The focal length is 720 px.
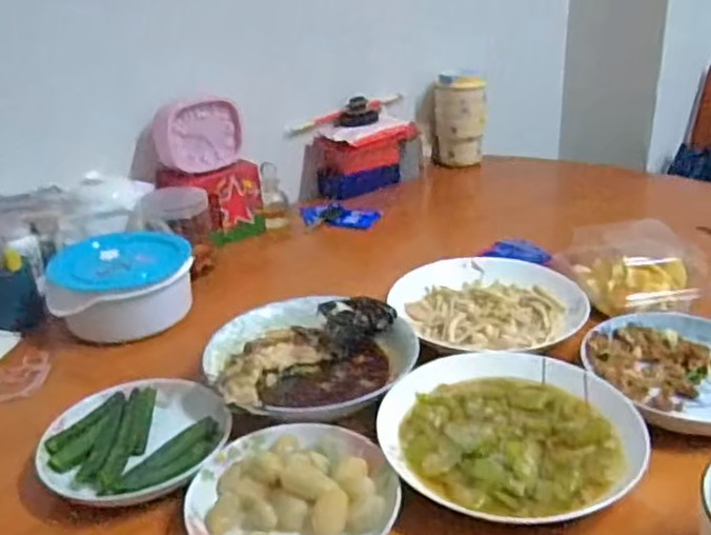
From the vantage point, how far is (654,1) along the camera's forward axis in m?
1.415

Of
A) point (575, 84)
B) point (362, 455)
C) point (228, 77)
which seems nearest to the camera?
point (362, 455)

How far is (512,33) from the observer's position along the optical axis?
4.735ft

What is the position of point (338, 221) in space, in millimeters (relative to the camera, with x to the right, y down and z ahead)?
(-27, -70, 1111)

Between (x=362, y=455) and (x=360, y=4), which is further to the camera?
(x=360, y=4)

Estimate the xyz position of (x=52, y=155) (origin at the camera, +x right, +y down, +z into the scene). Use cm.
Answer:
(-46.7, -17.2, 111.5)

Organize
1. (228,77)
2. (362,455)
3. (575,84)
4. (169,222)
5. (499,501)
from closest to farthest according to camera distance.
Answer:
(499,501) < (362,455) < (169,222) < (228,77) < (575,84)

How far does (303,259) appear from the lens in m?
1.154

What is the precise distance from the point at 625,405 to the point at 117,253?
0.571 m

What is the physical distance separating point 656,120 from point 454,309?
3.114 ft

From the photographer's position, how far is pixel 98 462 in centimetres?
58.1

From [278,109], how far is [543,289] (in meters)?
0.642

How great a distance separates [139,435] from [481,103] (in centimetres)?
90.3

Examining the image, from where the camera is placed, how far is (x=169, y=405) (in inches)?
26.20

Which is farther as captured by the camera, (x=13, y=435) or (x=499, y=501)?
(x=13, y=435)

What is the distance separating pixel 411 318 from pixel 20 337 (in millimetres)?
442

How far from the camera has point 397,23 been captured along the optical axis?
130.6 cm

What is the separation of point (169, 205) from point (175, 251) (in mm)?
124

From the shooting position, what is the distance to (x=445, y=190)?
52.77 inches

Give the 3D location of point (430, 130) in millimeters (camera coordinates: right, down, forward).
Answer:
(139, -254, 1341)

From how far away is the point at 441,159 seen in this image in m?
1.351

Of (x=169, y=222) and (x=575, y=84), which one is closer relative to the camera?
(x=169, y=222)

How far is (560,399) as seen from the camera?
0.630 metres
